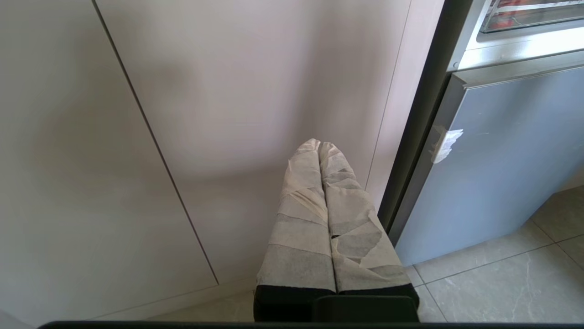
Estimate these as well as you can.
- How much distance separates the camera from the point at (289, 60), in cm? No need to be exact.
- 49 centimetres
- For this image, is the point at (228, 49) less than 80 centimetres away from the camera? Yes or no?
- yes
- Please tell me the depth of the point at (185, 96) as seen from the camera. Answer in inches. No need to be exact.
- 19 inches
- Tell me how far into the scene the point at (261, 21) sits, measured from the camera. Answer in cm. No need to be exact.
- 43 centimetres
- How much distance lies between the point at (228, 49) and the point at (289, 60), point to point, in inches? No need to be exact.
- 4 inches
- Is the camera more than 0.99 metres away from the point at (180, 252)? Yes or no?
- no
